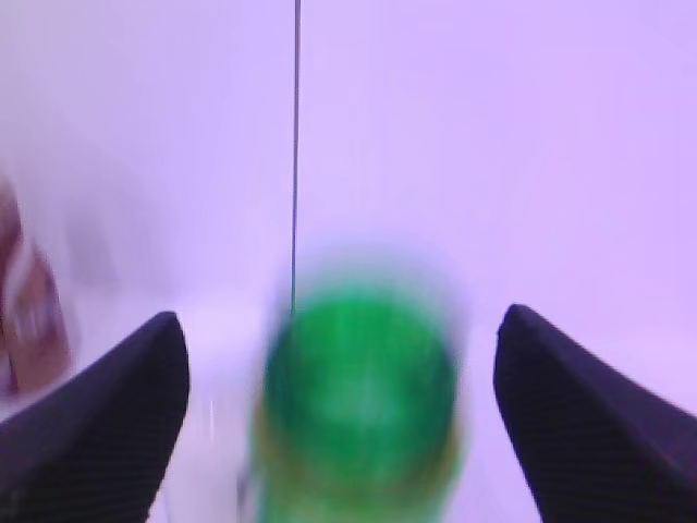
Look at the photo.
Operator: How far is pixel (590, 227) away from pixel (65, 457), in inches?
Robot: approx 17.0 in
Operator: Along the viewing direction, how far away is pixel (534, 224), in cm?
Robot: The camera is 43.6 cm from pixel (534, 224).
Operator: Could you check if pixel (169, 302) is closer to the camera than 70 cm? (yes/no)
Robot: yes
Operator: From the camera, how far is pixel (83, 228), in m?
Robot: 0.450 m from the camera.
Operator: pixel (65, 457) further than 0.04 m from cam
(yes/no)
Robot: yes
